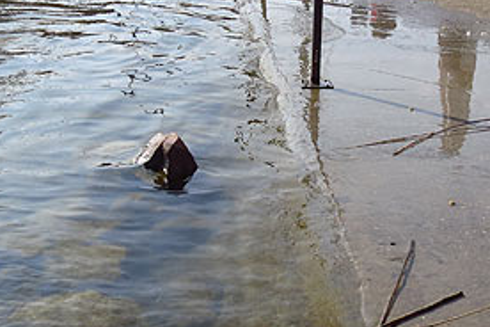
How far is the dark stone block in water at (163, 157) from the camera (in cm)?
453.1
